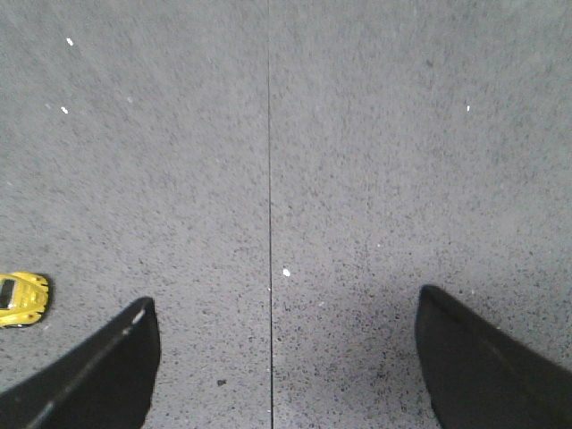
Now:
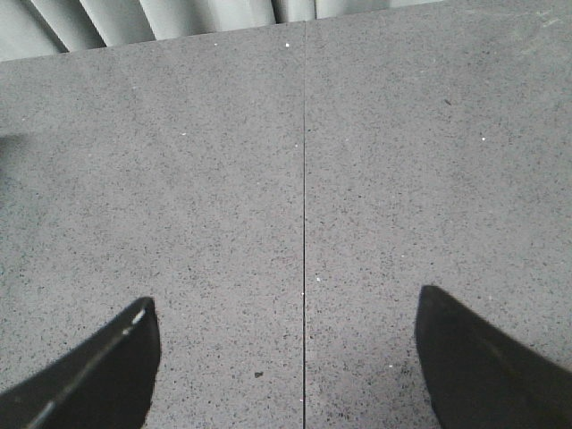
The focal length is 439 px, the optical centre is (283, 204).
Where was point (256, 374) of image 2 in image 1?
[218, 383]
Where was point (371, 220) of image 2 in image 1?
[344, 203]
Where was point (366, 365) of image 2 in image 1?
[339, 369]
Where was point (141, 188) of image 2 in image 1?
[82, 165]
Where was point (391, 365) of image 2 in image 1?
[365, 369]
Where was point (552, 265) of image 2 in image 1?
[539, 255]
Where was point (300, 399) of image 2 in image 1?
[268, 410]
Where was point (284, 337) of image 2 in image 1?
[249, 339]
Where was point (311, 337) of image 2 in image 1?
[279, 339]
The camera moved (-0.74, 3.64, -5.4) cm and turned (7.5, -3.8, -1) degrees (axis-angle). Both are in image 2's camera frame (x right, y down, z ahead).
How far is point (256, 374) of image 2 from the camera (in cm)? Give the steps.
In image 1: (218, 383)
Lens distortion: small
Corrected for the turn = (218, 383) rotated by (-7.5, 3.8, 1) degrees = (240, 451)
Parallax in y = 451 - 374 = 77 px
Pixels from centre = 451 - 204 = 247 px
Depth = (focal length * move down - pixels from centre * move ahead) / parallax = (439 * 3.64 - 247 * (-5.4)) / 77 = (1597.96 - (-1333.8)) / 77 = 2931.76 / 77 = 38.1 cm
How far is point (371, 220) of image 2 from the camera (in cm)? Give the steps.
In image 1: (344, 203)
Lens distortion: small
Corrected for the turn = (344, 203) rotated by (-7.5, 3.8, 1) degrees = (374, 262)
Parallax in y = 262 - 220 = 42 px
Pixels from centre = 262 - 204 = 58 px
Depth = (focal length * move down - pixels from centre * move ahead) / parallax = (439 * 3.64 - 58 * (-5.4)) / 42 = (1597.96 - (-313.2)) / 42 = 1911.16 / 42 = 45.5 cm
